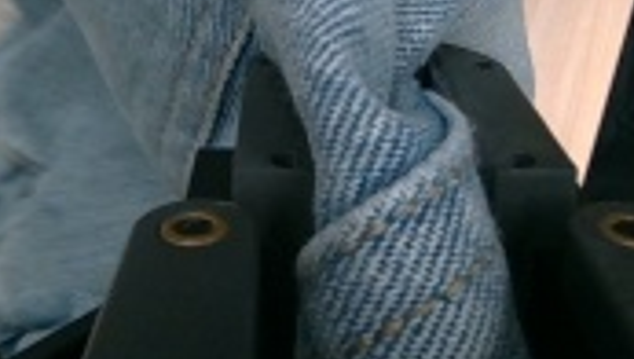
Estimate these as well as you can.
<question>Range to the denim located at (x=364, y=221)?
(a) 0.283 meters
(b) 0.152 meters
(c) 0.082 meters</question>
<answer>(c)</answer>
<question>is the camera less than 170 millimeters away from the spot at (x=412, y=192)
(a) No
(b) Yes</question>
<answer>(b)</answer>
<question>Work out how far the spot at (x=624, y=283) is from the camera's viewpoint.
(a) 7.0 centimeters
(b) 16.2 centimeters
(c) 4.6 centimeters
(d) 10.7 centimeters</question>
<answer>(a)</answer>
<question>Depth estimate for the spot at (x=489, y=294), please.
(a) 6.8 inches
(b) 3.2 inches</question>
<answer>(b)</answer>
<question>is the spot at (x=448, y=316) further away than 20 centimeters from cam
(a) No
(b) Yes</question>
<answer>(a)</answer>
